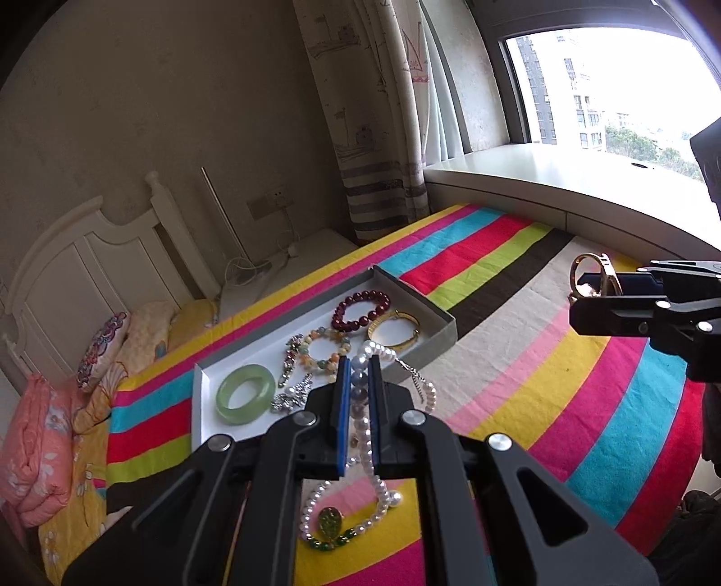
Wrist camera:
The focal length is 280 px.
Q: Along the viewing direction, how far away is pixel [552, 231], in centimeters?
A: It's about 37.1 cm away.
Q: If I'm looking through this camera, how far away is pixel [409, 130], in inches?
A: Close to 21.6 in.
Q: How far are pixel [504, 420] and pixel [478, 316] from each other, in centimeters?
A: It's about 13.0 cm.
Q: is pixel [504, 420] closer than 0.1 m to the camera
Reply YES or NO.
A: NO
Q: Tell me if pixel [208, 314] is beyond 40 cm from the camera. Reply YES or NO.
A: YES
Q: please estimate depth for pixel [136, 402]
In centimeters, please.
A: Approximately 34.3 cm.
